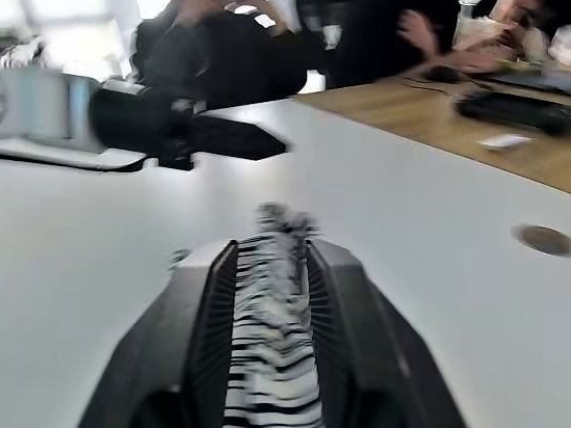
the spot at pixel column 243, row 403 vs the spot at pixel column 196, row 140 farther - The spot at pixel column 196, row 140.
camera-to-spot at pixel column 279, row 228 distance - 33.0 cm.
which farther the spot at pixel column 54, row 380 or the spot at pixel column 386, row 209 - The spot at pixel column 386, row 209.
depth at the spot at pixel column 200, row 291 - 6.8 cm.
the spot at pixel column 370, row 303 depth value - 6.6 cm.
